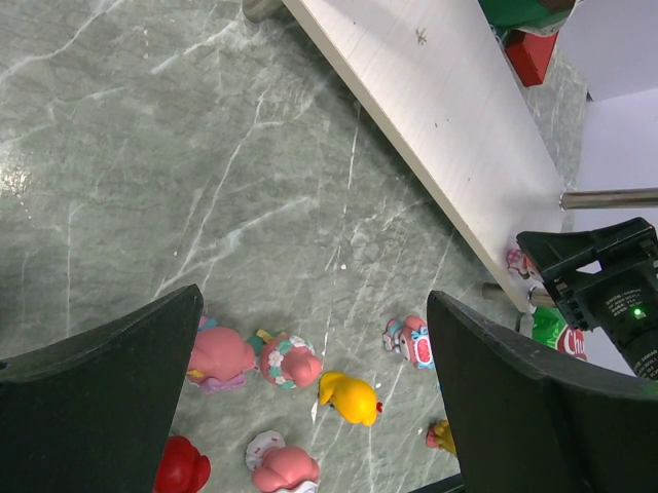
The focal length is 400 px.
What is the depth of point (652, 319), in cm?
33.4
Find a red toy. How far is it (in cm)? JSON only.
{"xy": [183, 472], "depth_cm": 25.3}
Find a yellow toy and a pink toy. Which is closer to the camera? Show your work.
Yellow toy: at (353, 397), depth ≈ 35.2 cm
Pink toy: at (284, 469), depth ≈ 30.4 cm
Depths: 30.4 < 35.2
Answer: pink toy
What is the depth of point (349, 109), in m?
0.393
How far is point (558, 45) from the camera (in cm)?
71.0
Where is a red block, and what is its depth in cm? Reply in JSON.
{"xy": [528, 51], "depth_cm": 57.4}
